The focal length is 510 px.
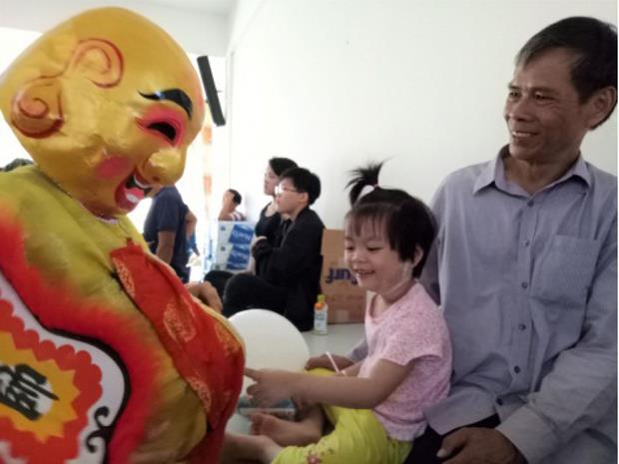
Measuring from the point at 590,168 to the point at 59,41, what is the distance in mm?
890

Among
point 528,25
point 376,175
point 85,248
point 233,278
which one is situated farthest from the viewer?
point 233,278

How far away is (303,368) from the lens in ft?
4.59

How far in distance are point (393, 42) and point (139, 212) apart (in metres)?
3.07

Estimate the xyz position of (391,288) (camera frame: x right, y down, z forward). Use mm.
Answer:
(173, 120, 1081)

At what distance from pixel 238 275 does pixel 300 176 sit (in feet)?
1.67

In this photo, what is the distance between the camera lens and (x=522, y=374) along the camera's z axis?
36.4 inches

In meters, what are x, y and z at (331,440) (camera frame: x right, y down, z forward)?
(0.05, 0.42, 1.04)

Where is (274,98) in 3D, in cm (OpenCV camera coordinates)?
(-24, -92, 354)

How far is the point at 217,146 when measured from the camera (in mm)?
4922

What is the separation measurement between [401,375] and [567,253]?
367 millimetres

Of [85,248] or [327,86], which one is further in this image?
[327,86]

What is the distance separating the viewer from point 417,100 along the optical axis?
1798 mm

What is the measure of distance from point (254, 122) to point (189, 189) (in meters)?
1.11

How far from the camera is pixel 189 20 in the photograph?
4520mm

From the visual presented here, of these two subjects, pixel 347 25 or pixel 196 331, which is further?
pixel 347 25

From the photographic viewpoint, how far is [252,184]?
13.5ft

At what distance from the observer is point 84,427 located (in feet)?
2.05

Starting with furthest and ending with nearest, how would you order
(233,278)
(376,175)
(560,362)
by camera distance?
(233,278) → (376,175) → (560,362)

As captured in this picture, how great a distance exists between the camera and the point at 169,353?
68 centimetres

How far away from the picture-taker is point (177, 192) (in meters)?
2.58

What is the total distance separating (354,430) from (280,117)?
2655 millimetres

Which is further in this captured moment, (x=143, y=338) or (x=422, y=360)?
(x=422, y=360)
